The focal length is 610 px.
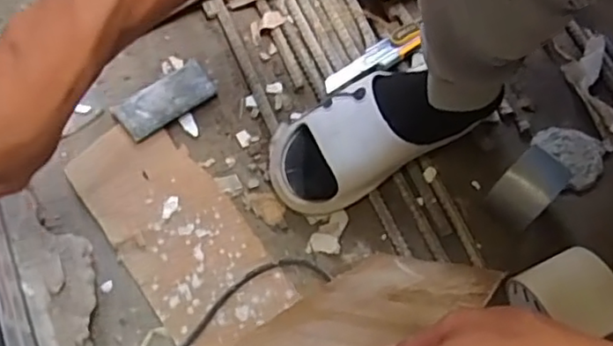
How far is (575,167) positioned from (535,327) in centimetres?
45.5

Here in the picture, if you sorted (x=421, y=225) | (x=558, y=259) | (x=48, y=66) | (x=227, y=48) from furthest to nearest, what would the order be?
(x=227, y=48) → (x=421, y=225) → (x=558, y=259) → (x=48, y=66)

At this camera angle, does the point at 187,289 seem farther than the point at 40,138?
Yes

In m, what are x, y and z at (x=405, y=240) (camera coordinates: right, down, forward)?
(0.106, 0.072, 0.653)

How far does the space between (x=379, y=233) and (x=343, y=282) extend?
0.159 metres

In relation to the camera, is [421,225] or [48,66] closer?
[48,66]

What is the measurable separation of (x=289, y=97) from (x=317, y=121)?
7.8cm

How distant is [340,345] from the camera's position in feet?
1.228

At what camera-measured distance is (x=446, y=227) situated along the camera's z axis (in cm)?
65.4

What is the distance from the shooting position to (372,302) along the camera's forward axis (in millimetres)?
459

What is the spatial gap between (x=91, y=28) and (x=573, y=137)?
55.6 centimetres

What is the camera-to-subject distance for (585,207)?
74.7 cm

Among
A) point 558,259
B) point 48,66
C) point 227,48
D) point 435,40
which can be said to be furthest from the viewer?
point 227,48

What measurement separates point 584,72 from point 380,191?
0.956 ft

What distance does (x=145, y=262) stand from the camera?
0.641 meters

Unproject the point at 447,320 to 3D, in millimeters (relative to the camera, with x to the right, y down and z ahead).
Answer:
(72, 75, 311)

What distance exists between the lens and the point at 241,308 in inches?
24.65

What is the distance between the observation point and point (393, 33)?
0.759 metres

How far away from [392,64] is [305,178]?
179 mm

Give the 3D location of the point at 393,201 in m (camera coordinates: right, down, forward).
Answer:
(0.095, 0.031, 0.667)

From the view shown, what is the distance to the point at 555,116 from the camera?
0.714m

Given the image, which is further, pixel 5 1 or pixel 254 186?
pixel 5 1

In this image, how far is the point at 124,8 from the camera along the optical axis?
0.355 meters
